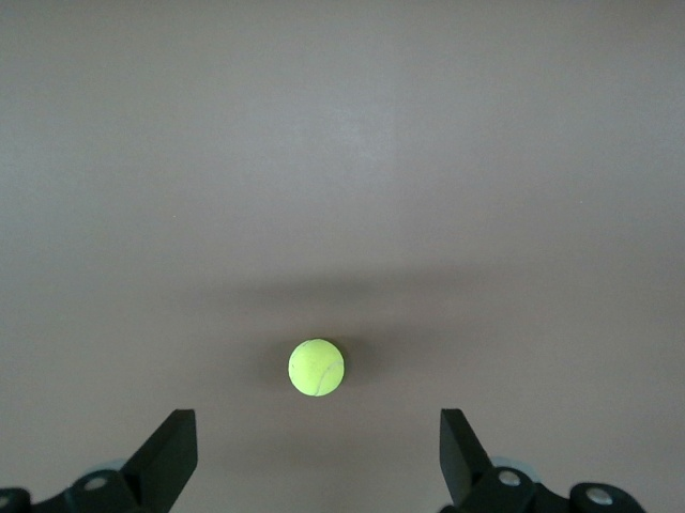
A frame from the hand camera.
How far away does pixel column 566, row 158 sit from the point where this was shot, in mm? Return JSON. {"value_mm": 479}
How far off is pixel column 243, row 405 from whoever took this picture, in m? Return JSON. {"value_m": 0.533}
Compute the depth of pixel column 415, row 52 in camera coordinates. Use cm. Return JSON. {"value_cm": 45.8}
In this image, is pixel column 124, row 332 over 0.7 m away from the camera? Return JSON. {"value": false}
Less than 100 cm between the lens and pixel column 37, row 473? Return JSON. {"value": true}
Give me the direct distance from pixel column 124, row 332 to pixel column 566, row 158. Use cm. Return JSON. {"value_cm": 57.4}
